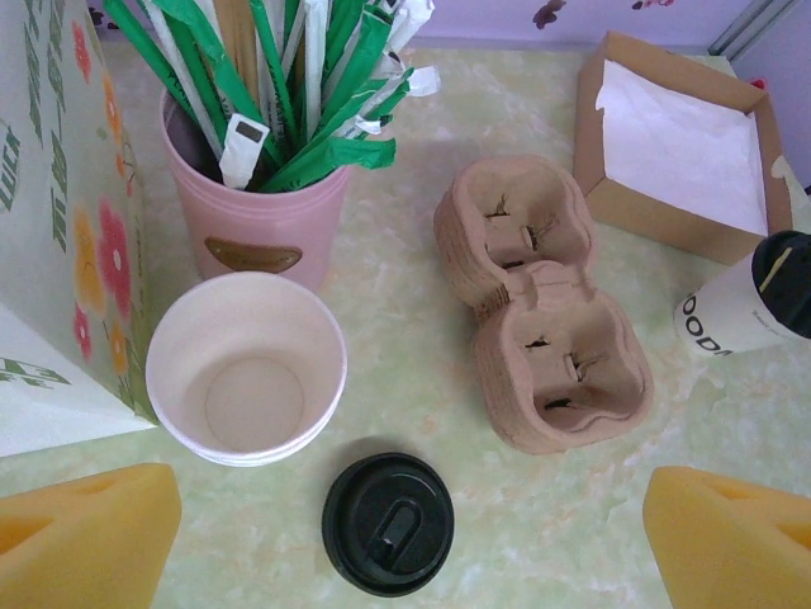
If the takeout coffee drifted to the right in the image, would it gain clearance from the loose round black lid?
Yes.
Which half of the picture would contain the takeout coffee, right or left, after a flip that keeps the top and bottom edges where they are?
Left.
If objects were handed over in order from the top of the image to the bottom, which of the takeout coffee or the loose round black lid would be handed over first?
The takeout coffee.
